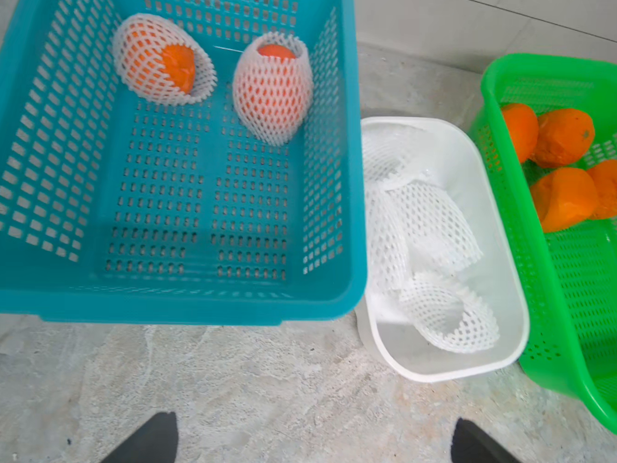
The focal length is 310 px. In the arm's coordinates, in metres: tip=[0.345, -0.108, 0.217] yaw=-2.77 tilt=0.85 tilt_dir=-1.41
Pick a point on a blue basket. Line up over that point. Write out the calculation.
Blue basket: at (122, 208)
Spot straight below the gripper: (265, 386)
Error right in the picture ≈ -0.144 m
Error up in the picture ≈ 0.148 m
Picture right, in the arm's axes = (cos(yaw), sin(yaw)) = (cos(-2.77), sin(-2.77)) = (-0.932, -0.363)
Picture up, in the arm's axes = (-sin(yaw), cos(yaw)) = (0.363, -0.932)
Move = error right · picture right + error up · picture up = -0.144 · (-0.932, -0.363) + 0.148 · (0.363, -0.932) = (0.188, -0.086) m
Goal = tip + move = (0.345, -0.108) + (0.188, -0.086) = (0.533, -0.194) m
Distance to move = √(0.188² + (-0.086)²) = 0.207 m
Lined up before moving (within 0.02 m)? 0.207 ≥ 0.02, so no
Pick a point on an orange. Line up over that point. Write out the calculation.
Orange: at (562, 193)
Spot straight below the gripper: (265, 386)
Error right in the picture ≈ 0.325 m
Error up in the picture ≈ 0.193 m
Picture right, in the arm's axes = (cos(yaw), sin(yaw)) = (cos(-2.77), sin(-2.77)) = (-0.932, -0.363)
Picture up, in the arm's axes = (-sin(yaw), cos(yaw)) = (0.363, -0.932)
Move = error right · picture right + error up · picture up = 0.325 · (-0.932, -0.363) + 0.193 · (0.363, -0.932) = (-0.233, -0.298) m
Goal = tip + move = (0.345, -0.108) + (-0.233, -0.298) = (0.112, -0.406) m
Distance to move = √((-0.233)² + (-0.298)²) = 0.378 m
Lined up before moving (within 0.02 m)? 0.378 ≥ 0.02, so no
